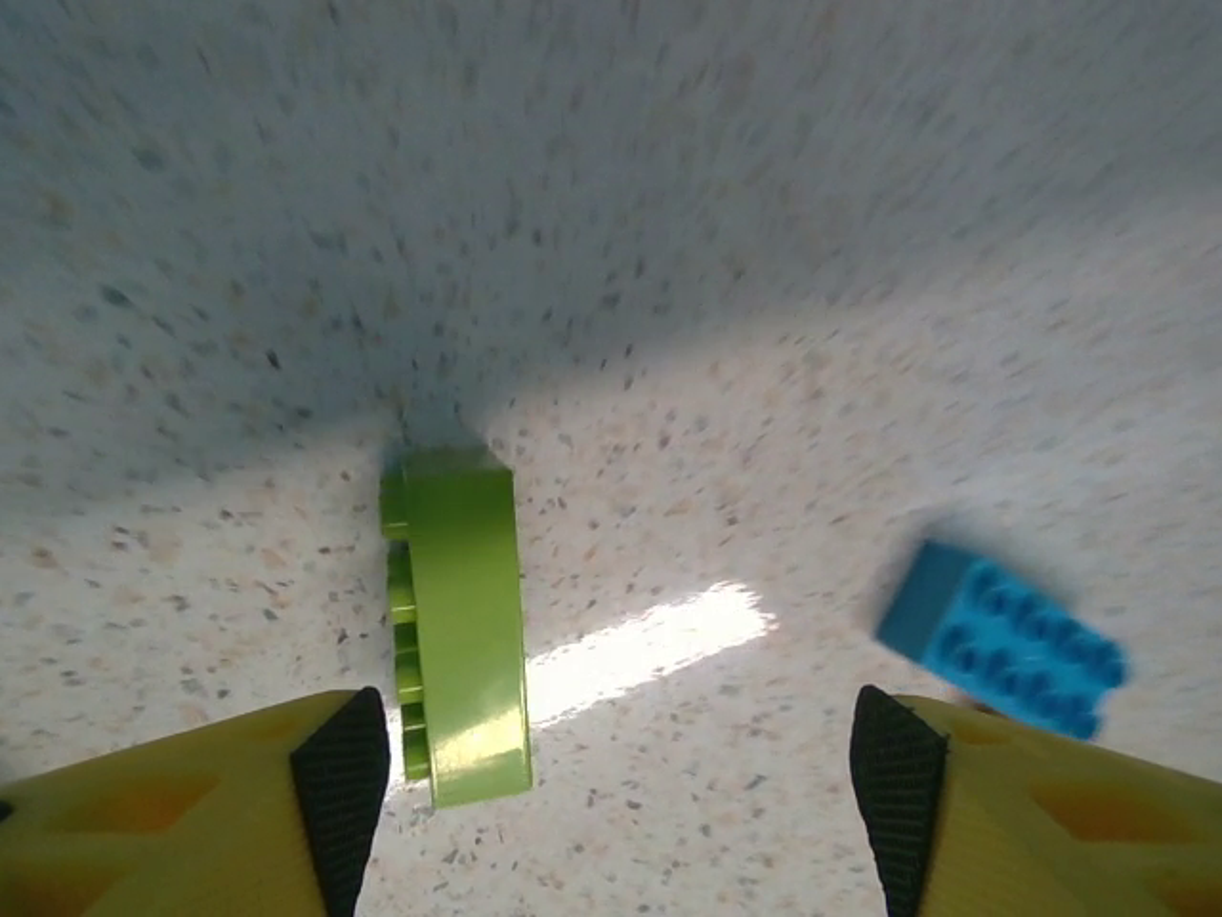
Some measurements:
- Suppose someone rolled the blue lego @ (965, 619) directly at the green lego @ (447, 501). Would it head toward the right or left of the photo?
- Left
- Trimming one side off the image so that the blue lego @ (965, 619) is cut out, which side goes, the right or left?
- Right
